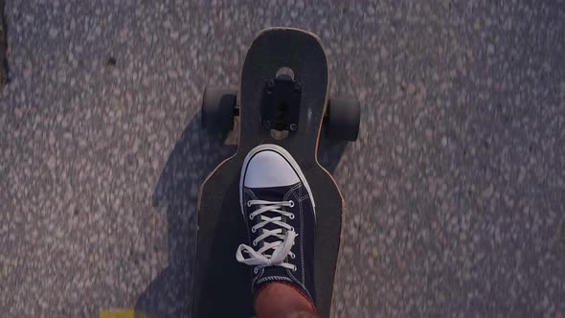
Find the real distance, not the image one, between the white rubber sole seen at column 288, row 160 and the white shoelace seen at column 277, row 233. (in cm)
10.4
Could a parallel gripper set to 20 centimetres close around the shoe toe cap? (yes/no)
Yes.
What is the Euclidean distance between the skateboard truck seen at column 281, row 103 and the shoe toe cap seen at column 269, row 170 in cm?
9.6
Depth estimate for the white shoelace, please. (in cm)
107.8
